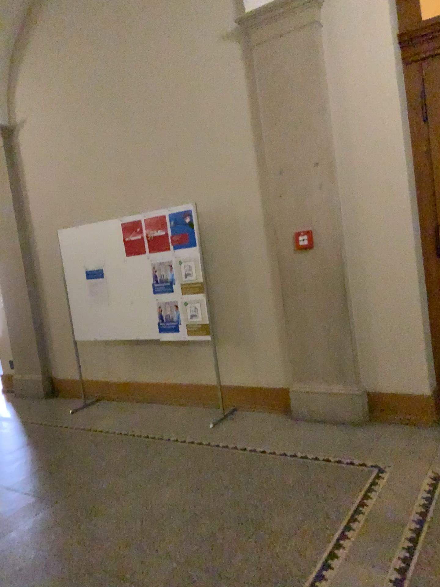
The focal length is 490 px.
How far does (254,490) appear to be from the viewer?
2975 mm

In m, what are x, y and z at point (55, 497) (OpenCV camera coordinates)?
(-1.09, 1.40, 3.24)

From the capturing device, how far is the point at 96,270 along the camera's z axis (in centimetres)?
490

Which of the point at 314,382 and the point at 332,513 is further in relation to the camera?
the point at 314,382

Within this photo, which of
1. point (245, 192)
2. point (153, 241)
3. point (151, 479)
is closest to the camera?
point (151, 479)

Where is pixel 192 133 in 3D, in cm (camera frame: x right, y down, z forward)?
(-24, -141, 444)

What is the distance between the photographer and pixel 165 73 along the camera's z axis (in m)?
4.53

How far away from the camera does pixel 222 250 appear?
4.43 meters

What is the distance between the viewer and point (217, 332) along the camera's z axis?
15.0 feet

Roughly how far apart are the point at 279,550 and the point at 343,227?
2.34 meters

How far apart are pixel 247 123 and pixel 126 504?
3055 mm

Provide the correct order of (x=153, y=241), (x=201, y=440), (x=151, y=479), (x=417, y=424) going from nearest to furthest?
1. (x=151, y=479)
2. (x=417, y=424)
3. (x=201, y=440)
4. (x=153, y=241)

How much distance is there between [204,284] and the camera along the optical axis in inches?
174

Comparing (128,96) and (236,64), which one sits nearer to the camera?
(236,64)

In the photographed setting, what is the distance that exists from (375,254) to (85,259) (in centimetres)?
285

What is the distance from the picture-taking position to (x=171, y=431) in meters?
4.19

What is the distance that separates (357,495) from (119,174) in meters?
3.62

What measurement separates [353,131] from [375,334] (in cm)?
156

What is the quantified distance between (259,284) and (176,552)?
7.66ft

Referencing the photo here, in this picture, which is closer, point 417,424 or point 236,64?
point 417,424

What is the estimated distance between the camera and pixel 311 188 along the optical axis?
3.78 meters

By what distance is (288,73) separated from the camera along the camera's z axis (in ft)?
12.2

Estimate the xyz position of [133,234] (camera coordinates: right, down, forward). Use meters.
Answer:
(-0.82, -0.50, 4.61)
